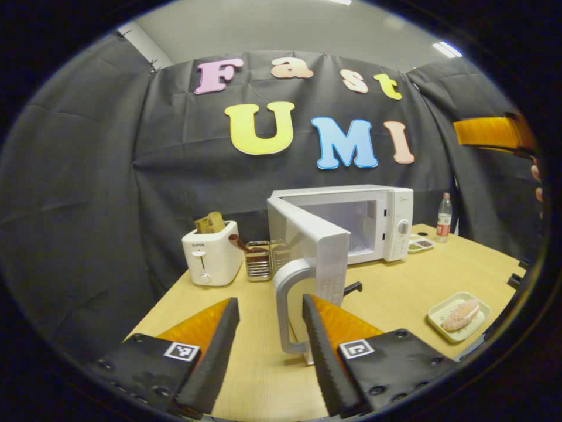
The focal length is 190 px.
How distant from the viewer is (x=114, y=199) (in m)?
0.573

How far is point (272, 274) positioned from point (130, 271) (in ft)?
2.141

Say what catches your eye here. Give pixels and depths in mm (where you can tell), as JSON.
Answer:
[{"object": "wire rack", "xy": [260, 258]}, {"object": "small dish", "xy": [420, 243], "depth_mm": 638}, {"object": "microwave door", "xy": [324, 246], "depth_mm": 156}, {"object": "toaster", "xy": [212, 252], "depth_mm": 490}, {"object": "bottle", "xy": [443, 218]}, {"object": "door handle", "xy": [287, 305]}]

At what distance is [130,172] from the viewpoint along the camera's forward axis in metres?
0.679

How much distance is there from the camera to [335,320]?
3.76 inches

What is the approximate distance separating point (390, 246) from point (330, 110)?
33.81 inches

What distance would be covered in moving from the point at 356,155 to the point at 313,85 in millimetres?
553

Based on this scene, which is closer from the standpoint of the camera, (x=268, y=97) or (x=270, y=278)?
(x=270, y=278)

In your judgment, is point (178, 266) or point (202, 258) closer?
point (202, 258)

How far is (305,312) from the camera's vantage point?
12.1 centimetres

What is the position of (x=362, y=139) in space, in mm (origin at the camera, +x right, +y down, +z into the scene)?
(465, -457, 914)

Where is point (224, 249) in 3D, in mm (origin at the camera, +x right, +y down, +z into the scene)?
(-163, 128, 513)

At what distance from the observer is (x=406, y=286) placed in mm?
397

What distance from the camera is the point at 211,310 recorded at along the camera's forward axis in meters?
0.108

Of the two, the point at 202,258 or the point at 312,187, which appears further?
the point at 312,187

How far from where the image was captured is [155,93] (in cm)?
72.0

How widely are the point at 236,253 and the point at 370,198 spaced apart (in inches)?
18.88

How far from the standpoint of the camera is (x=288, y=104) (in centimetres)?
86.6
